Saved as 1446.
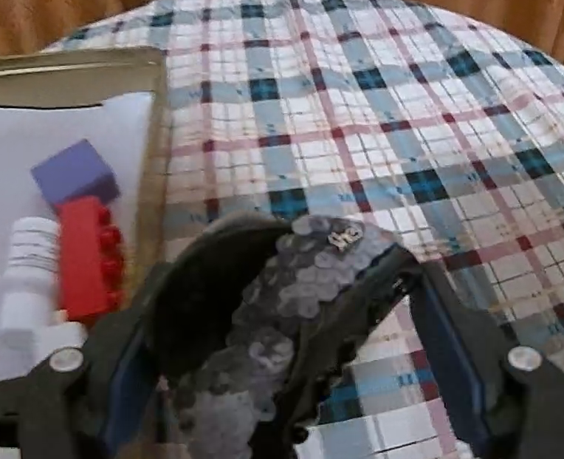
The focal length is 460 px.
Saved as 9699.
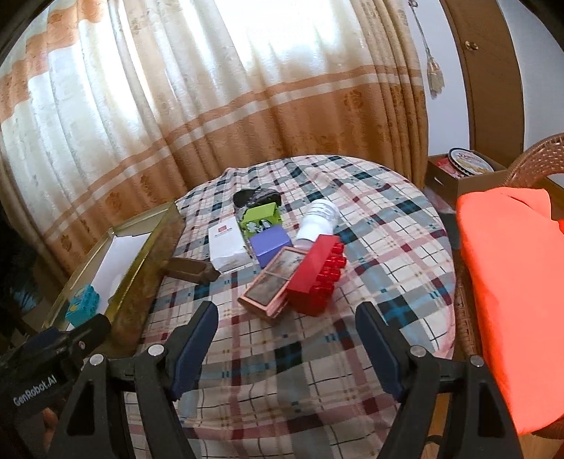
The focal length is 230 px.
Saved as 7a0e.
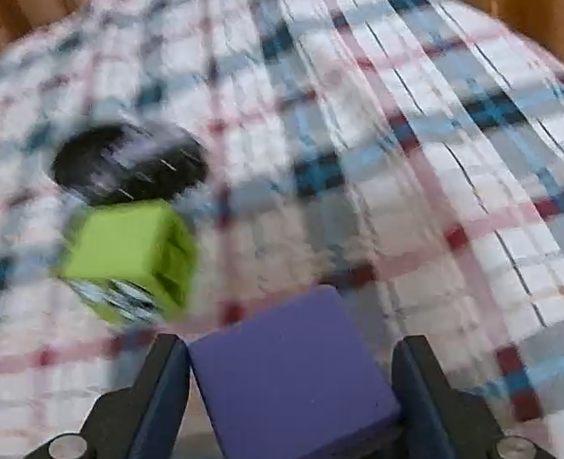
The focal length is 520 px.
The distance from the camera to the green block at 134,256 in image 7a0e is 17 cm.
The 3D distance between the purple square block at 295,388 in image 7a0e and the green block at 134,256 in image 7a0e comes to 9 cm.
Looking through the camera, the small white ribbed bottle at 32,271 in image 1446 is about 17 cm away.
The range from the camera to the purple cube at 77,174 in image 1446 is 22 cm.
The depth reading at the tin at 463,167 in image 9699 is 69 cm.
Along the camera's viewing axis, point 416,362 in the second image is 6 cm out.
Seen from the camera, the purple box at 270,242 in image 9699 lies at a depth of 23 cm.
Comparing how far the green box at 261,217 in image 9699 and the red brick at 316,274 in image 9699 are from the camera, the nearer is the red brick.
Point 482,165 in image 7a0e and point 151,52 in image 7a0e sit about 23 cm from each other.
